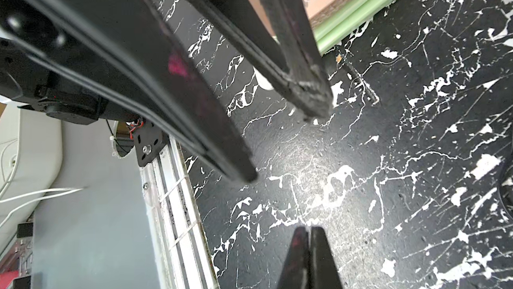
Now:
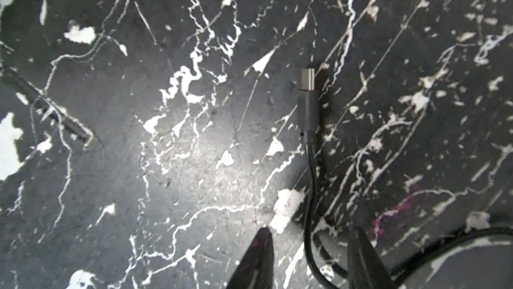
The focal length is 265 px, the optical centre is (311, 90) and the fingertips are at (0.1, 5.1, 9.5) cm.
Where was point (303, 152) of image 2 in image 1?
[505, 136]
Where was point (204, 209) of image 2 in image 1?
[430, 152]
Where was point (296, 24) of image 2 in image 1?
out of view
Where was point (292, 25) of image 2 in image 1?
out of view
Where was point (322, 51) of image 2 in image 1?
out of view
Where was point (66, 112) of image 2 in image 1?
[368, 86]
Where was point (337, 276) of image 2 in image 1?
out of view
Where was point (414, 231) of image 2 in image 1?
out of view
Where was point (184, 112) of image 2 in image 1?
[434, 99]
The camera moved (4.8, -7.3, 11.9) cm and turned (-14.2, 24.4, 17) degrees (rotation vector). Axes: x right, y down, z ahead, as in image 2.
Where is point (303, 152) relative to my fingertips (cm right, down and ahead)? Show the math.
Same point in image 1: (505, 136)
Lens distortion: small
Corrected for the turn = (505, 136) rotated by (14.2, -24.4, -17) degrees = (363, 34)
Shift in y = 34 − 152 = -118 px
Pixels from centre = 34 − 90 = -56 px
Depth = (focal length × move down − pixels from centre × move ahead) ÷ shift = (265 × (-7.3) − (-56) × 11.9) ÷ (-118) = (-1934.5 − (-666.4)) ÷ (-118) = -1268.1 ÷ (-118) = 10.7 cm
Right of the camera ≈ -0.3 cm
Down from the camera ≈ 2.3 cm
Offset = (right, down, depth) − fingertips = (-0.3, 2.3, 10.7) − (0.1, 5.1, 9.5) = (-0.4, -2.8, 1.2) cm
Is that point where the fingertips would close? no
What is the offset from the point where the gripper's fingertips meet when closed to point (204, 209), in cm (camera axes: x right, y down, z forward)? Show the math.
Same point in image 1: (430, 152)
Lens distortion: small
Corrected for the turn = (430, 152) rotated by (14.2, -24.4, -17) degrees = (312, 65)
Shift in y = 65 − 209 = -144 px
Pixels from centre = 65 − 90 = -25 px
Depth = (focal length × move down − pixels from centre × move ahead) ÷ shift = (265 × (-7.3) − (-25) × 11.9) ÷ (-144) = (-1934.5 − (-297.5)) ÷ (-144) = -1637 ÷ (-144) = 11.4 cm
Right of the camera ≈ -4.6 cm
Down from the camera ≈ 4.7 cm
Offset = (right, down, depth) − fingertips = (-4.6, 4.7, 11.4) − (0.1, 5.1, 9.5) = (-4.7, -0.4, 1.9) cm
Is that point where the fingertips would close? no
